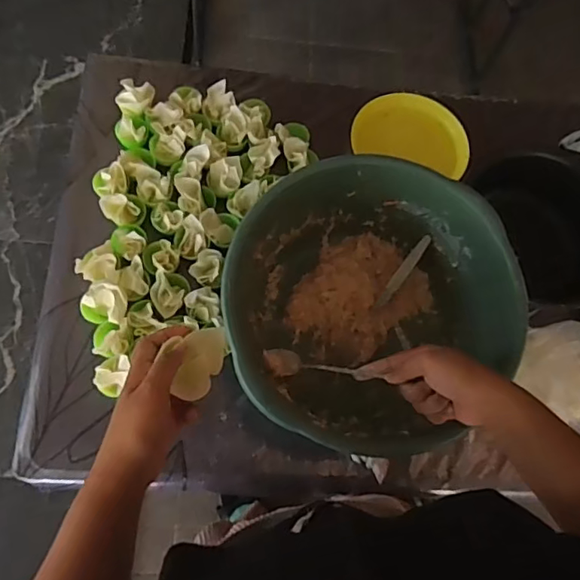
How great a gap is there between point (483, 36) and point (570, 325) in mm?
1460

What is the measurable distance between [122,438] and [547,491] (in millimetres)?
344

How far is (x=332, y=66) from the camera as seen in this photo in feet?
5.85

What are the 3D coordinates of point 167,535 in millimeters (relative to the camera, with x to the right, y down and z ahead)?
(-290, 582, 1268)

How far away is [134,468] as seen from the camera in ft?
1.33

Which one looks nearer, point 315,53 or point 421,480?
point 421,480

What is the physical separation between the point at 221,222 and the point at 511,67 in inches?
55.04

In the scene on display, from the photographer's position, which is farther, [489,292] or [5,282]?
[5,282]

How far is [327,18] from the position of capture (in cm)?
174.1

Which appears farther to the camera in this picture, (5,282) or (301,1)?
(301,1)

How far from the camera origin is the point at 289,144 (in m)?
0.76

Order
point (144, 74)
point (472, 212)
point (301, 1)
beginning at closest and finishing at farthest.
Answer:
point (472, 212)
point (144, 74)
point (301, 1)

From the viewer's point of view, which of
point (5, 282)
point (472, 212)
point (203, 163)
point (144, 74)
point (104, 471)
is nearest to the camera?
point (104, 471)

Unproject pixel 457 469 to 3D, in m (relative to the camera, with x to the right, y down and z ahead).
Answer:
(0.218, 0.233, 0.696)

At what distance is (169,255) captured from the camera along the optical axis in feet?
2.30

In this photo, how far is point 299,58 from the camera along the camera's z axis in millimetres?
1802

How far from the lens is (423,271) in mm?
746

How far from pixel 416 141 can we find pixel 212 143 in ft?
1.07

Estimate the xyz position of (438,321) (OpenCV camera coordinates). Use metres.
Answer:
(0.204, 0.043, 0.736)

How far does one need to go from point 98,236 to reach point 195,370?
14.41 inches

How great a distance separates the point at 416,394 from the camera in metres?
0.54

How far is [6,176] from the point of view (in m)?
1.52

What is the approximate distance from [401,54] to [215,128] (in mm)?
1284
